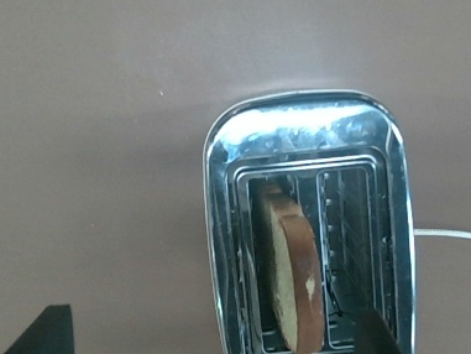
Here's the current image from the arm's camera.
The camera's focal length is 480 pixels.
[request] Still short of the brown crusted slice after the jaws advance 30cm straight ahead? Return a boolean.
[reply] false
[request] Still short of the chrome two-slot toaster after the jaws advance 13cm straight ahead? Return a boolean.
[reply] true
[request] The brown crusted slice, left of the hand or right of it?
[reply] Should be right.
